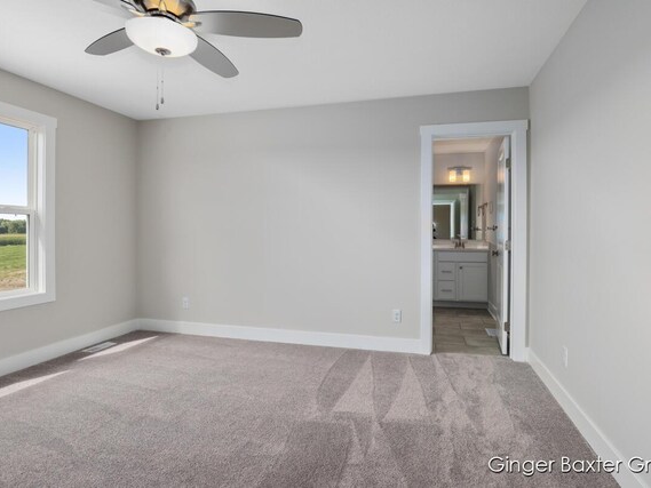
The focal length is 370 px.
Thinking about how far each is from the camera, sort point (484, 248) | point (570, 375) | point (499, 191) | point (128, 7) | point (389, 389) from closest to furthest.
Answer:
point (128, 7) → point (570, 375) → point (389, 389) → point (499, 191) → point (484, 248)

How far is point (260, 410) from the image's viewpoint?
2.34 metres

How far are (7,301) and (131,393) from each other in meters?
1.35

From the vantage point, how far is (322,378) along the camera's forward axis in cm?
283

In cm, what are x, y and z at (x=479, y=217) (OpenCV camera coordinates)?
(251, -43, 589)

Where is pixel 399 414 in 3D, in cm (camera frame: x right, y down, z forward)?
(46, 105, 226)

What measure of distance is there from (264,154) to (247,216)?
2.17ft

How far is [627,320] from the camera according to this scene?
1.58 m

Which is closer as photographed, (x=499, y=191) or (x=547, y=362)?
(x=547, y=362)

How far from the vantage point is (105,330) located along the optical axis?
3.90 m

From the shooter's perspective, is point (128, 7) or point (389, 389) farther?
point (389, 389)

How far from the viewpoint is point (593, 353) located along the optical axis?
74.9 inches

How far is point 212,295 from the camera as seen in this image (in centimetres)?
403

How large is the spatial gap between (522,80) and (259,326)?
3309 mm

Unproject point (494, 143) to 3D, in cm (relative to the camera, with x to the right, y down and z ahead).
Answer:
(232, -138, 498)

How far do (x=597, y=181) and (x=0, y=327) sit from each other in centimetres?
421

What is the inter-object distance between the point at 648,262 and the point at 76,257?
4228mm

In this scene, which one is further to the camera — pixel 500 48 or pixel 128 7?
pixel 500 48

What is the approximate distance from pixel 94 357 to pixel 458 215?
5.23 metres

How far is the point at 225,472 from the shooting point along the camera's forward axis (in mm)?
1742

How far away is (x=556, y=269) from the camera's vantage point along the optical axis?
2453mm

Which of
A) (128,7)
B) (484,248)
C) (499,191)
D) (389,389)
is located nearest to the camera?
(128,7)

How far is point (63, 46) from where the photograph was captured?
8.34ft
